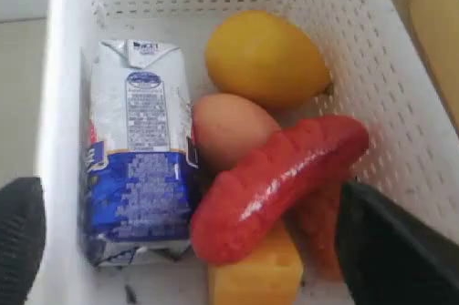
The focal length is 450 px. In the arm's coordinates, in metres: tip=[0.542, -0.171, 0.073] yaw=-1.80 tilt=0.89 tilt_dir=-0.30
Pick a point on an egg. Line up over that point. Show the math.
Egg: pixel (230, 128)
Spot straight below the gripper: (175, 272)
Error right in the image ≈ 0.023 m
Error up in the image ≈ 0.060 m
Image right, in the arm's axes = (cos(yaw), sin(yaw)) = (cos(-1.80), sin(-1.80)) = (-0.227, -0.974)
Image up, in the arm's axes = (-sin(yaw), cos(yaw)) = (0.974, -0.227)
Move = error right × image right + error up × image up = 0.023 × (-0.227, -0.974) + 0.060 × (0.974, -0.227) = (0.053, -0.036) m
Goal = tip + move = (0.542, -0.171) + (0.053, -0.036) = (0.595, -0.207) m
Length of the move = √(0.053² + (-0.036)²) = 0.064 m
Lined up before the move (within 0.02 m)? 0.064 ≥ 0.02, so no
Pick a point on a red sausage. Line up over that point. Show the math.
Red sausage: pixel (279, 186)
Spot straight below the gripper: (175, 272)
Error right in the image ≈ 0.037 m
Error up in the image ≈ 0.024 m
Image right, in the arm's axes = (cos(yaw), sin(yaw)) = (cos(-1.80), sin(-1.80)) = (-0.227, -0.974)
Image up, in the arm's axes = (-sin(yaw), cos(yaw)) = (0.974, -0.227)
Move = error right × image right + error up × image up = 0.037 × (-0.227, -0.974) + 0.024 × (0.974, -0.227) = (0.015, -0.041) m
Goal = tip + move = (0.542, -0.171) + (0.015, -0.041) = (0.557, -0.212) m
Length of the move = √(0.015² + (-0.041)²) = 0.044 m
Lined up before the move (within 0.02 m)? 0.044 ≥ 0.02, so no
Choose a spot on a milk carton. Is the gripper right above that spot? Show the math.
Milk carton: pixel (139, 147)
Spot straight below the gripper: (175, 272)
Error right in the image ≈ -0.019 m
Error up in the image ≈ 0.043 m
Image right, in the arm's axes = (cos(yaw), sin(yaw)) = (cos(-1.80), sin(-1.80)) = (-0.227, -0.974)
Image up, in the arm's axes = (-sin(yaw), cos(yaw)) = (0.974, -0.227)
Move = error right × image right + error up × image up = -0.019 × (-0.227, -0.974) + 0.043 × (0.974, -0.227) = (0.046, 0.009) m
Goal = tip + move = (0.542, -0.171) + (0.046, 0.009) = (0.588, -0.162) m
Length of the move = √(0.046² + 0.009²) = 0.047 m
Lined up (within 0.02 m)? 0.047 ≥ 0.02, so no
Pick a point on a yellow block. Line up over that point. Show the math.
Yellow block: pixel (255, 286)
Spot straight below the gripper: (175, 272)
Error right in the image ≈ 0.027 m
Error up in the image ≈ -0.010 m
Image right, in the arm's axes = (cos(yaw), sin(yaw)) = (cos(-1.80), sin(-1.80)) = (-0.227, -0.974)
Image up, in the arm's axes = (-sin(yaw), cos(yaw)) = (0.974, -0.227)
Move = error right × image right + error up × image up = 0.027 × (-0.227, -0.974) + (-0.010) × (0.974, -0.227) = (-0.016, -0.024) m
Goal = tip + move = (0.542, -0.171) + (-0.016, -0.024) = (0.526, -0.195) m
Length of the move = √((-0.016)² + (-0.024)²) = 0.029 m
Lined up before the move (within 0.02 m)? 0.029 ≥ 0.02, so no
